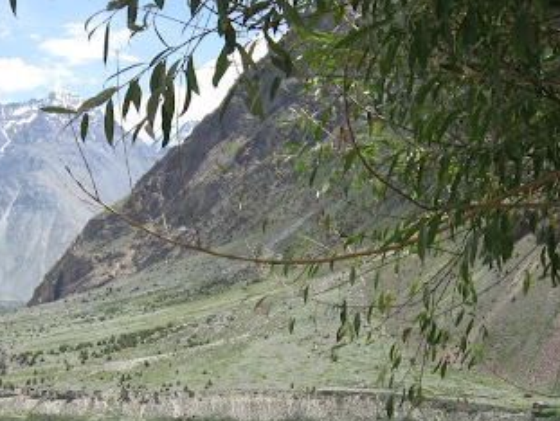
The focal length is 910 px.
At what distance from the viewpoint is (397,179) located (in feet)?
13.9

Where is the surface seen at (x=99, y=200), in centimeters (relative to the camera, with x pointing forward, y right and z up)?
(267, -52, 3)

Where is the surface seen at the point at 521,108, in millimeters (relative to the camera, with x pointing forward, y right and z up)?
(3114, 825, 348)

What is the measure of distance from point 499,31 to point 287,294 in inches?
64.7

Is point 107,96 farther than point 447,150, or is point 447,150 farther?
point 447,150

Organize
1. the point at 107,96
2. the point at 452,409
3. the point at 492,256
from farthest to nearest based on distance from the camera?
the point at 452,409 → the point at 492,256 → the point at 107,96

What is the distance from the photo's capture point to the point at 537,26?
7.70 ft

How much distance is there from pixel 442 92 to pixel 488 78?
3.98 ft

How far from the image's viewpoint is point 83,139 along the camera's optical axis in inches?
87.4

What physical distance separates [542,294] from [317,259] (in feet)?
210

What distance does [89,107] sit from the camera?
7.02ft

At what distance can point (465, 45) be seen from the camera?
239cm

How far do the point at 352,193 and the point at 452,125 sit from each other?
66cm

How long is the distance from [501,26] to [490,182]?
2.70ft

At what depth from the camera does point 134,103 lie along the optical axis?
2.23 m

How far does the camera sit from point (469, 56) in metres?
2.89

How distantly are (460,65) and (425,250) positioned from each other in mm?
583

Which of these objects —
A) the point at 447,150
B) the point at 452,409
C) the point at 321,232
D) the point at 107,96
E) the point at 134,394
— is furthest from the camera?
the point at 134,394

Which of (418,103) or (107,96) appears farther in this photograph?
(418,103)

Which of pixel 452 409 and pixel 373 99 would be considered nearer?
pixel 373 99

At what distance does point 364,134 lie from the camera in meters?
4.59

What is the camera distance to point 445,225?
2936 mm

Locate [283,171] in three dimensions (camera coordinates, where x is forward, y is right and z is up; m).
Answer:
(4.55, 0.02, 0.19)
